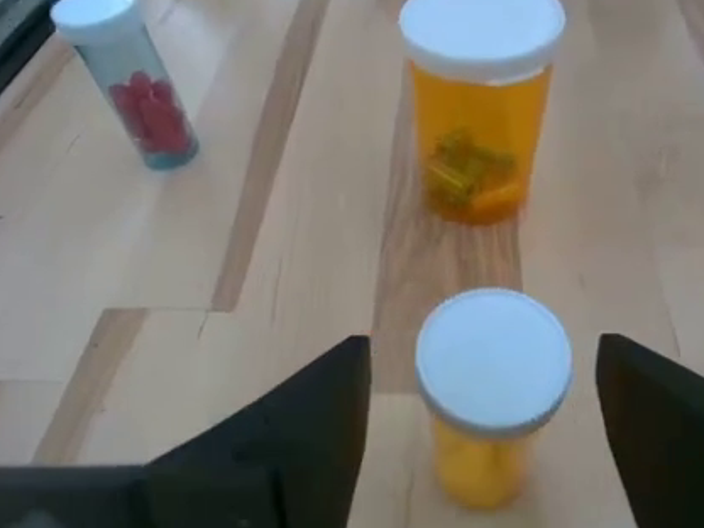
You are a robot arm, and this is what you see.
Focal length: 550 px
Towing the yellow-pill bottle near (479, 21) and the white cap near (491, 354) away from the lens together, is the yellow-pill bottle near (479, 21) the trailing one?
No.
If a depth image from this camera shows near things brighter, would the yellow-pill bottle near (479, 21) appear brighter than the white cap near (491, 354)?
No.
